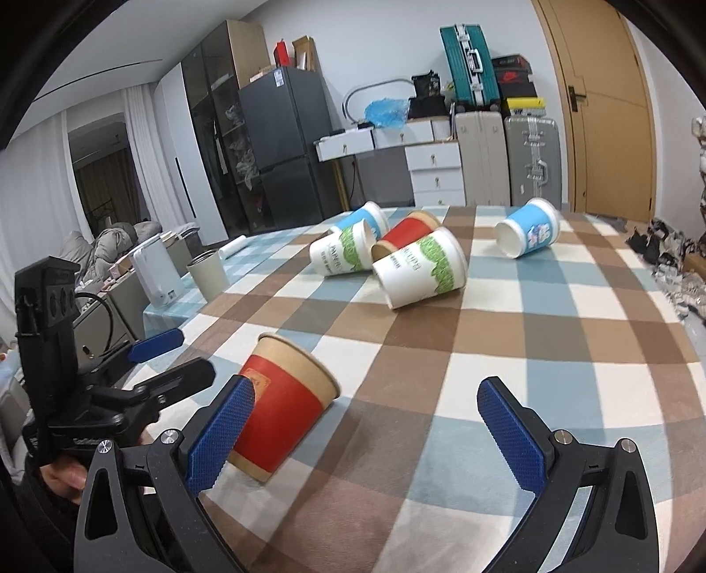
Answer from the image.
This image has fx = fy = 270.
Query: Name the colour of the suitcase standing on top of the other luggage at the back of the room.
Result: Teal green
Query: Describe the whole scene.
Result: Several paper cups lie on a table covered with a checkered cloth, and a gripper with blue pads reaches in from the bottom of the view. Another gripper, held by a hand, is on the left next to a red and tan cup. Behind the table are a dark refrigerator, white drawers, stacked suitcases and a wooden door.
Query: nearer the camera? pixel (275, 150) or pixel (577, 411)
Result: pixel (577, 411)
Query: Would you say the point located at (156, 275) sits under 38 centimetres away from the camera? (yes/no)
Result: no
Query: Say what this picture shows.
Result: A room with paper cups scattered on a checkered tablecloth, seen from behind a gripper's open jaws.
Query: What's the camera depth reading for pixel (225, 91)?
Result: approx. 193.7 centimetres
